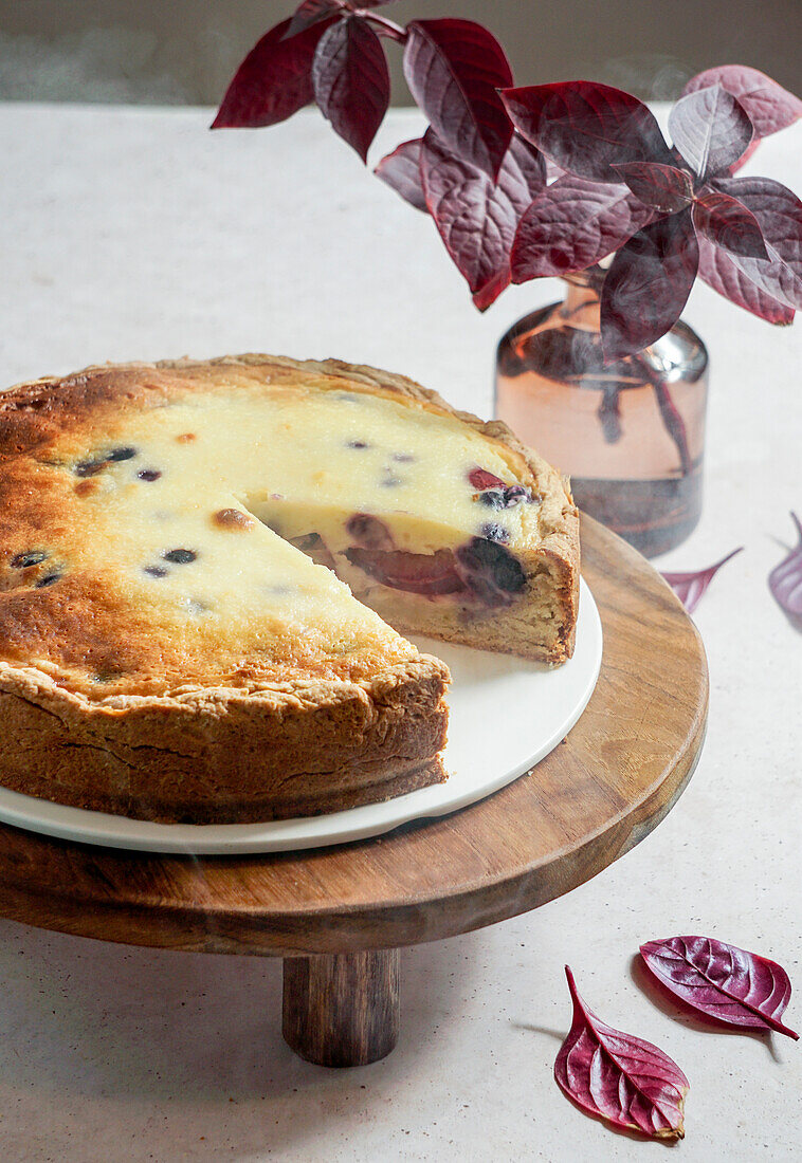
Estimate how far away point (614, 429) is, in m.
1.469
